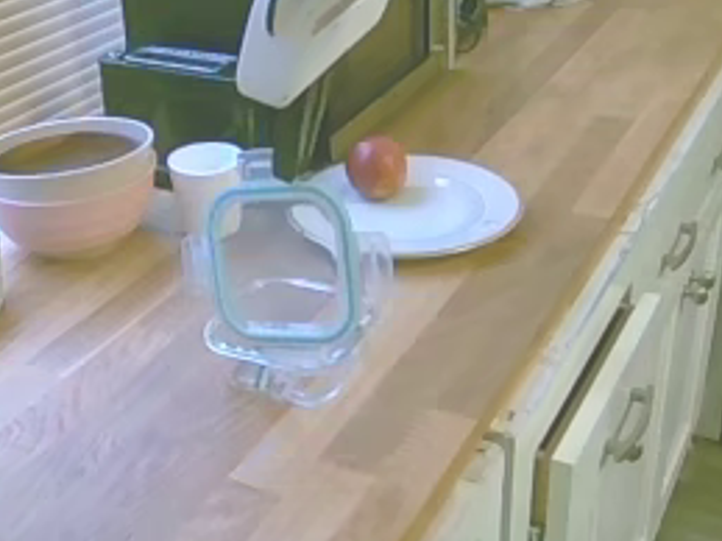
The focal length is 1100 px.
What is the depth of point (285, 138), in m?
0.800
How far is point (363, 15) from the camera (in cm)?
78.2
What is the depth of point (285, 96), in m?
0.688
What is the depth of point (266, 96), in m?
0.687
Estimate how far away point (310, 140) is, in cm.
80.5
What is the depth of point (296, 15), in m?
0.661
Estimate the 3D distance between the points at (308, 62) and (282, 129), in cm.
9.9
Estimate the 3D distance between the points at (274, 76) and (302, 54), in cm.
2.5
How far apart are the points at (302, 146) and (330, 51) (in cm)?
8.4
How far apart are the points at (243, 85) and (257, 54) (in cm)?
2.3
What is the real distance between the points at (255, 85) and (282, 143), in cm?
12.3
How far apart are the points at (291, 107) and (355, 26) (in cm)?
7.2
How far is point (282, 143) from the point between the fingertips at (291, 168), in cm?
2.8
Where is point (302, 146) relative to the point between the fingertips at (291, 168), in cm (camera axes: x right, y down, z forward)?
0.7, -1.5, -2.8
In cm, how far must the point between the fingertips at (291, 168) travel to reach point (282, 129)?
4.0
